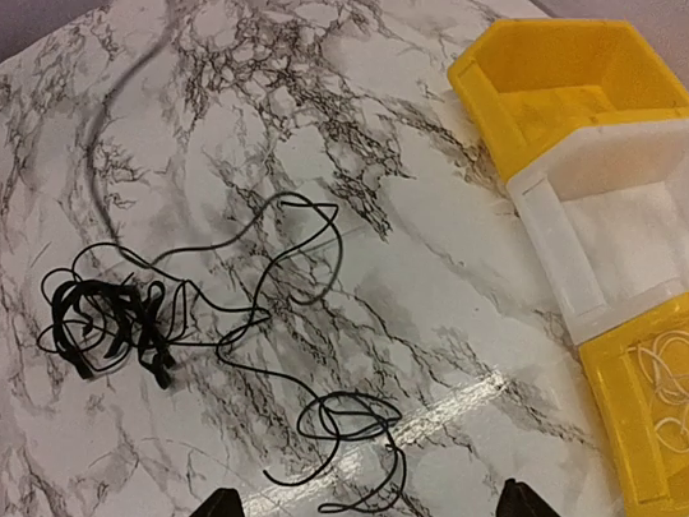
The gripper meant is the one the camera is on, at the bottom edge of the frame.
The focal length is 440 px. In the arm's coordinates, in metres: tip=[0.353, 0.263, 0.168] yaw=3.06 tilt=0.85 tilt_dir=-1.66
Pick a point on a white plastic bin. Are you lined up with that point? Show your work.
White plastic bin: at (643, 212)
Spot straight below the gripper: (371, 483)
Error right in the picture ≈ 0.228 m
Error up in the picture ≈ 0.186 m
Picture right, in the arm's axes = (cos(yaw), sin(yaw)) = (cos(3.06), sin(3.06)) = (-0.997, 0.082)
Picture up, in the arm's axes = (-sin(yaw), cos(yaw)) = (-0.082, -0.997)
Move = error right × picture right + error up × picture up = 0.228 × (-0.997, 0.082) + 0.186 × (-0.082, -0.997) = (-0.243, -0.167) m
New position = tip + move = (0.353, 0.263) + (-0.243, -0.167) = (0.110, 0.096) m
Distance to move = √((-0.243)² + (-0.167)²) = 0.295 m
Lined up (within 0.02 m)? 0.295 ≥ 0.02, so no
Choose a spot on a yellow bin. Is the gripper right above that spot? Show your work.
Yellow bin: at (536, 81)
Spot straight below the gripper: (371, 483)
Error right in the picture ≈ 0.156 m
Error up in the picture ≈ 0.318 m
Picture right, in the arm's axes = (cos(yaw), sin(yaw)) = (cos(3.06), sin(3.06)) = (-0.997, 0.082)
Picture up, in the arm's axes = (-sin(yaw), cos(yaw)) = (-0.082, -0.997)
Move = error right × picture right + error up × picture up = 0.156 × (-0.997, 0.082) + 0.318 × (-0.082, -0.997) = (-0.182, -0.304) m
New position = tip + move = (0.353, 0.263) + (-0.182, -0.304) = (0.171, -0.041) m
Distance to move = √((-0.182)² + (-0.304)²) = 0.354 m
Lined up (within 0.02 m)? 0.354 ≥ 0.02, so no
